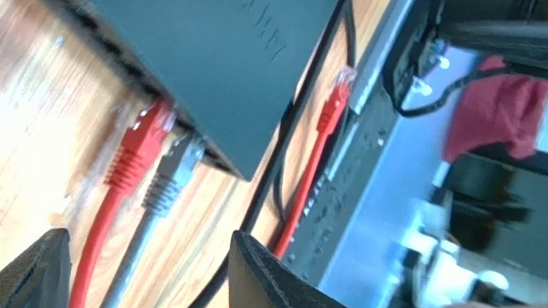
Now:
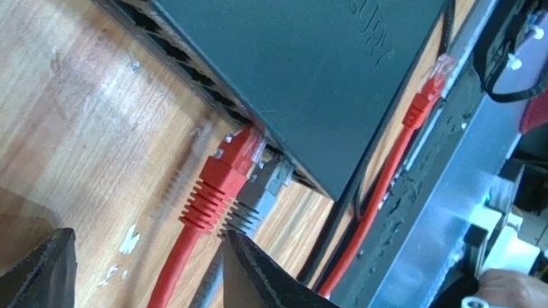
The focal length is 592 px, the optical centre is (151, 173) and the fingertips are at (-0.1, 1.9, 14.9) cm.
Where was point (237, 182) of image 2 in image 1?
[153, 150]
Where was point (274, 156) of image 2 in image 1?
[187, 134]
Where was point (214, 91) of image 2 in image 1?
[126, 64]
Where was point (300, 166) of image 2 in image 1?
[211, 144]
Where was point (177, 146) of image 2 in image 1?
[101, 119]
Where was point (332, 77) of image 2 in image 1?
[233, 64]
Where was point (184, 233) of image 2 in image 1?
[108, 195]
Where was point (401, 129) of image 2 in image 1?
[316, 135]
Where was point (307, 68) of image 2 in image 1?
[206, 47]
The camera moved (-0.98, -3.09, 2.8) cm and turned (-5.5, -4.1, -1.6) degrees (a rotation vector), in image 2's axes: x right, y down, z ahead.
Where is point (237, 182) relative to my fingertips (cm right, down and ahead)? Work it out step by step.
Same point in image 1: (153, 150)
Lens distortion: small
With the camera's turn undone = (153, 150) rotated by (5.5, 4.1, 1.6) degrees = (197, 93)
Shift in y = 93 - 182 = -89 px
Pixels from centre = 93 - 173 = -80 px
Depth = (focal length × move down - pixels from centre × move ahead) / shift = (592 × (-3.09) - (-80) × 2.8) / (-89) = (-1829.28 - (-224)) / (-89) = -1605.28 / (-89) = 18.0 cm
Right of the camera = (x - centre x) × depth / focal length = (237 - 151) × 18.0 / 592 = 2.6 cm
Down from the camera = (y - centre y) × depth / focal length = (182 - 173) × 18.0 / 592 = 0.3 cm
From the fingertips = (right, down, depth) - fingertips = (2.6, 0.3, 18.0) - (-0.1, 1.9, 14.9) = (2.7, -1.6, 3.1) cm
Between the fingers? no
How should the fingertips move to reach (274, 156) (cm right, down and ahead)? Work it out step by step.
Same point in image 1: (187, 134)
Lens distortion: small
With the camera's turn undone = (187, 134) rotated by (5.5, 4.1, 1.6) degrees = (232, 78)
Shift in y = 78 - 156 = -78 px
Pixels from centre = 78 - 173 = -95 px
Depth = (focal length × move down - pixels from centre × move ahead) / shift = (592 × (-3.09) - (-95) × 2.8) / (-78) = (-1829.28 - (-266)) / (-78) = -1563.28 / (-78) = 20.0 cm
Right of the camera = (x - centre x) × depth / focal length = (274 - 151) × 20.0 / 592 = 4.2 cm
Down from the camera = (y - centre y) × depth / focal length = (156 - 173) × 20.0 / 592 = -0.6 cm
From the fingertips = (right, down, depth) - fingertips = (4.2, -0.6, 20.0) - (-0.1, 1.9, 14.9) = (4.3, -2.5, 5.1) cm
Between the fingers? no
